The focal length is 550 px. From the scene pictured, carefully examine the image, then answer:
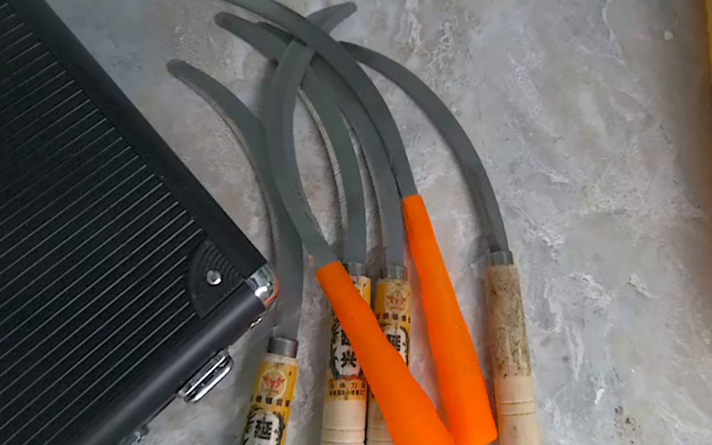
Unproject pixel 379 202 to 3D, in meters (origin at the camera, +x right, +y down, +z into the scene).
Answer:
(0.016, -0.010, 0.335)

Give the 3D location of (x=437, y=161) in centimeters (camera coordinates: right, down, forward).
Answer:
(5.5, -3.6, 35.7)

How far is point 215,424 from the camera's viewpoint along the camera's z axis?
298mm

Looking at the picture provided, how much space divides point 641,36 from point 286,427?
0.373m

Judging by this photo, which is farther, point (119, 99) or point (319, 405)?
point (319, 405)

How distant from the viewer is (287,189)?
1.035ft

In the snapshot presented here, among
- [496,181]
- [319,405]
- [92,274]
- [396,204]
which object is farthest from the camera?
[496,181]

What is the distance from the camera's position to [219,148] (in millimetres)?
330

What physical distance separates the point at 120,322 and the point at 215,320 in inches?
1.49

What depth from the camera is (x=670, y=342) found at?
1.197 feet

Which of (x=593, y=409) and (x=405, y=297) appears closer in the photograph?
(x=405, y=297)

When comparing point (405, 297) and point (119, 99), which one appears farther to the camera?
point (405, 297)

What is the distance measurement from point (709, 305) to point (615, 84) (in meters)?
0.168

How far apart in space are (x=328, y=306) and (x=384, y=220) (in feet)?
0.190

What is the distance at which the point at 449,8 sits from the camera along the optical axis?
0.383 metres

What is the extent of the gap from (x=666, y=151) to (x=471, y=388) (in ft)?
0.776

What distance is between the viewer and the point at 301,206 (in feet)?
1.027

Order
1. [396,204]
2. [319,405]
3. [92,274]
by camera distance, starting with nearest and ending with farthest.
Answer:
1. [92,274]
2. [319,405]
3. [396,204]

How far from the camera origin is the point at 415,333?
1.084ft

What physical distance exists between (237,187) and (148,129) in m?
0.072

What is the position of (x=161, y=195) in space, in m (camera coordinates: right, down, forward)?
(-0.084, -0.010, 0.256)

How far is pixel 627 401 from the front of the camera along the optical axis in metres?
0.349

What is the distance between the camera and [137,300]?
0.245m
